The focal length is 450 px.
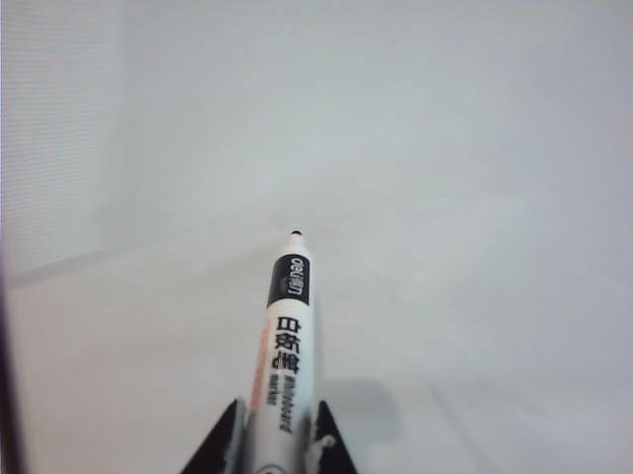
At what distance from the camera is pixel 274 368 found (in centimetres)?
10.8

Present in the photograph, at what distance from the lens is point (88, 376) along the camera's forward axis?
1.374 feet

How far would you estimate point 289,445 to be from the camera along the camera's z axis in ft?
0.30

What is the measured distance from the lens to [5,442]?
46.3cm

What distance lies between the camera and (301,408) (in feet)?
0.33

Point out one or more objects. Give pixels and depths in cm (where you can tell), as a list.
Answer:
- whiteboard (445, 148)
- white marker pen (282, 346): 11.6 cm

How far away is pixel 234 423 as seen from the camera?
0.09 metres

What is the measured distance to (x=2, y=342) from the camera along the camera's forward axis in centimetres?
49.1

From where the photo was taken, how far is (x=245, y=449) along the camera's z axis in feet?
0.30
